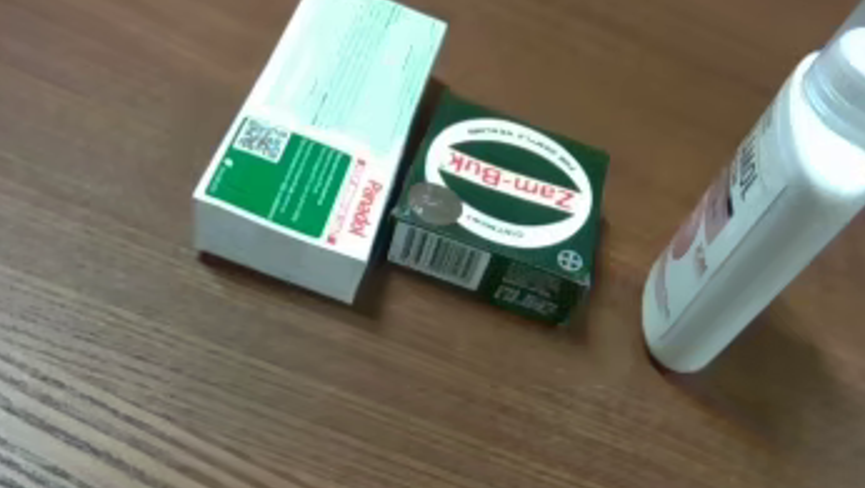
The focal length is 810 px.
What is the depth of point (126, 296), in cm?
22.9
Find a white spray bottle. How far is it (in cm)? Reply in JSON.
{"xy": [803, 178], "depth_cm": 20.1}
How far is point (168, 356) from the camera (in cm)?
22.4
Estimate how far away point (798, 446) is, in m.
0.275
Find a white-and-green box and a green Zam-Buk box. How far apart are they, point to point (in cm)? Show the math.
White-and-green box: pixel (298, 181), depth ≈ 23.6 cm
Green Zam-Buk box: pixel (498, 213), depth ≈ 25.5 cm
Difference in the image plane ≈ 5.9 cm
Depth difference = 25.5 - 23.6 = 1.9 cm
Straight-line distance = √(difference in the image plane² + depth difference²) = √(5.9² + 1.9²) = 6.2 cm
